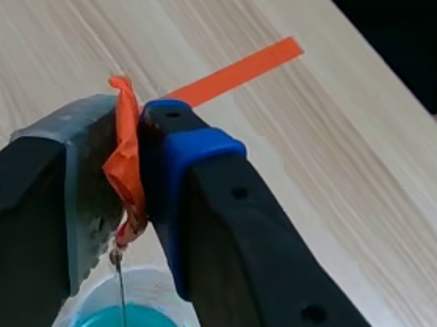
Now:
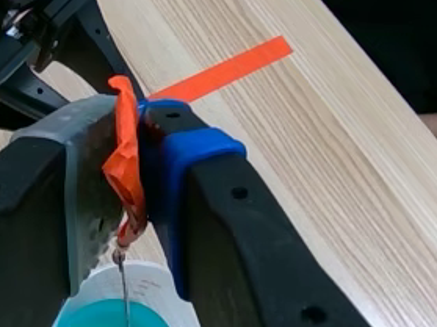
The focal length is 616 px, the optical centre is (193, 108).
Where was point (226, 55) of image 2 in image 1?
[236, 56]
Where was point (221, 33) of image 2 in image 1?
[230, 34]
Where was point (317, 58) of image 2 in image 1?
[328, 59]
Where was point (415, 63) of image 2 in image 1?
[427, 63]
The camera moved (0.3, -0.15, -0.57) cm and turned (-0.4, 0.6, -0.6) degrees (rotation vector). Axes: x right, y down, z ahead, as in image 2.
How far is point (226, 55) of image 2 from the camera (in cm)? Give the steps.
In image 1: (236, 56)
Lens distortion: small
With the camera's turn undone = (236, 56) rotated by (0.4, -0.6, 0.6) degrees = (230, 52)
Shift in x = 230 - 226 = 4 px, too small to triangulate
Estimated depth ≈ 53.1 cm
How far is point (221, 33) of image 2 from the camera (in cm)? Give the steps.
In image 1: (230, 34)
Lens distortion: small
With the camera's turn undone = (230, 34) rotated by (0.4, -0.6, 0.6) degrees = (224, 30)
Shift in x = 224 - 221 = 3 px, too small to triangulate
Estimated depth ≈ 54.1 cm
